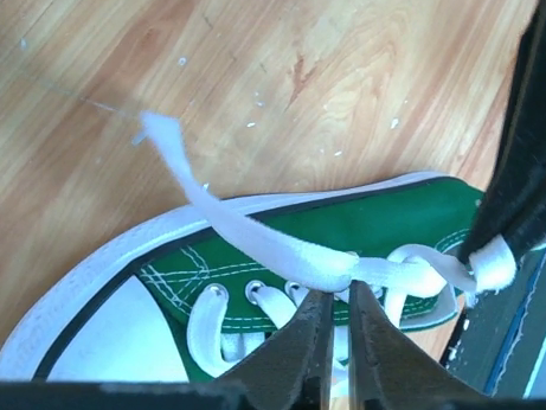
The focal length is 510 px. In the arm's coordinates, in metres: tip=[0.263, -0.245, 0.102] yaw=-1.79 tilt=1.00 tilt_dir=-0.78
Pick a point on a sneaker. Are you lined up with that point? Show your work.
Sneaker: pixel (194, 283)
Going straight down, the gripper lands at: (236, 261)
Offset right in the picture ≈ -0.018 m
Offset up in the picture ≈ -0.007 m
Picture right, in the arm's axes = (cos(yaw), sin(yaw)) = (cos(-1.79), sin(-1.79)) = (-0.217, -0.976)
Picture up, in the arm's axes = (-sin(yaw), cos(yaw)) = (0.976, -0.217)
Move = offset right · picture right + offset up · picture up = -0.018 · (-0.217, -0.976) + (-0.007) · (0.976, -0.217) = (-0.003, 0.019) m
Goal = tip + move = (0.263, -0.245) + (-0.003, 0.019) = (0.260, -0.226) m
Length of the move = √((-0.003)² + 0.019²) = 0.019 m
Lined up (within 0.02 m)? 0.019 < 0.02, so yes
